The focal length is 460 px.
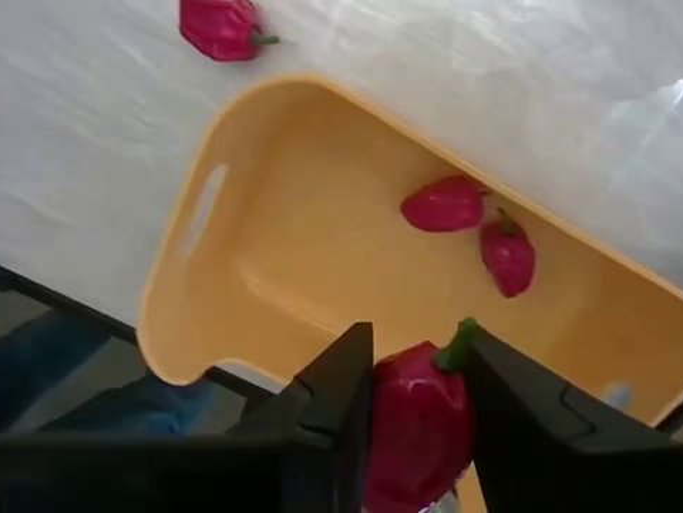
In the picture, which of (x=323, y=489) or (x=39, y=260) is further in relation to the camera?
(x=39, y=260)

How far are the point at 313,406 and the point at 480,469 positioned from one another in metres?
0.042

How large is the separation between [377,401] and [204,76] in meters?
0.198

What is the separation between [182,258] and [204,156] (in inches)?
2.09

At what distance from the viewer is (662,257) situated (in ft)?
0.764

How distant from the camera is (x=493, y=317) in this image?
257mm

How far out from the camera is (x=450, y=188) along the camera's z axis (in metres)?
0.218

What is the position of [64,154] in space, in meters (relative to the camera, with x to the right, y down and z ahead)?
(-0.150, -0.055, 0.261)

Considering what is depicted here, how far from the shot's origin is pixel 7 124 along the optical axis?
0.258m

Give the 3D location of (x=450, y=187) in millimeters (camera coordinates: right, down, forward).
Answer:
(52, -33, 219)

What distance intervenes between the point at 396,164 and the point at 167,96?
0.120 metres

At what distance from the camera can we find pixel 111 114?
24.7 centimetres

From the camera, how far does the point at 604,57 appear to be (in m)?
0.201

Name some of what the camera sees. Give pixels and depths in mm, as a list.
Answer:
- green stem (456,348): 98 mm

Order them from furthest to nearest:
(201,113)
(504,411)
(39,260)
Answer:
(39,260)
(201,113)
(504,411)

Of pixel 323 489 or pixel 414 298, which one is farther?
pixel 414 298

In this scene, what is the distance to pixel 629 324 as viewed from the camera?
8.31 inches

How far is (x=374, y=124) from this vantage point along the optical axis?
0.224 metres
